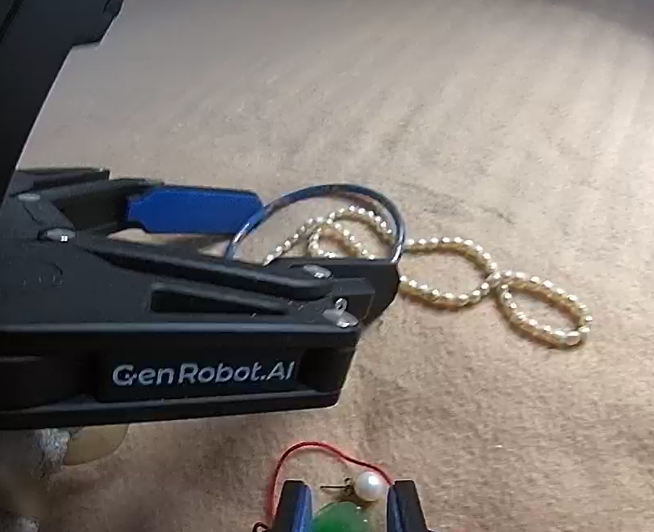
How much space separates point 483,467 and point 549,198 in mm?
114

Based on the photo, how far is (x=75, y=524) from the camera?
0.135m

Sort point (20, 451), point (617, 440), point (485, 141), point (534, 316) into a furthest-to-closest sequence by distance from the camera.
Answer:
1. point (485, 141)
2. point (534, 316)
3. point (617, 440)
4. point (20, 451)

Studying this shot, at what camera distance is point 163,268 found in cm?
9.7

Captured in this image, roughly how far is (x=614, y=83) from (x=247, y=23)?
25.9 cm

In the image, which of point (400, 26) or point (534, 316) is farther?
point (400, 26)

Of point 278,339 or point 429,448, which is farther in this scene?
point 429,448

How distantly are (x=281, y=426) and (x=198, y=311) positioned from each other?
0.068 meters

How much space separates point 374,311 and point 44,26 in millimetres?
123

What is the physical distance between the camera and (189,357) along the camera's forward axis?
7.9 centimetres

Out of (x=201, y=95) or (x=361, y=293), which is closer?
(x=361, y=293)

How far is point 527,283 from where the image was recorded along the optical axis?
161mm

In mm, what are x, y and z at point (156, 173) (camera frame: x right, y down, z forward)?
(-86, -49, 242)

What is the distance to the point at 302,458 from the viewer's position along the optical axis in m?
0.138

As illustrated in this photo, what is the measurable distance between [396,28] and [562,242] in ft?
0.671

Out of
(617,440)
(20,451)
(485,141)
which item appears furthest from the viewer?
(485,141)

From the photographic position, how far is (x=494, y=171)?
20.1 cm

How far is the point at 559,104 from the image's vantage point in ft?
0.751

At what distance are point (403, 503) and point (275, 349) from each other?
0.048 meters

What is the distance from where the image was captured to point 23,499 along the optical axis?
4.09 inches

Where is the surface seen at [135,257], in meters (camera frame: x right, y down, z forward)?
(-0.038, -0.003, 0.096)

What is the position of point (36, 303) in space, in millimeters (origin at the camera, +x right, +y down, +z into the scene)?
(-45, 4, 68)

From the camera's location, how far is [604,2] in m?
0.322
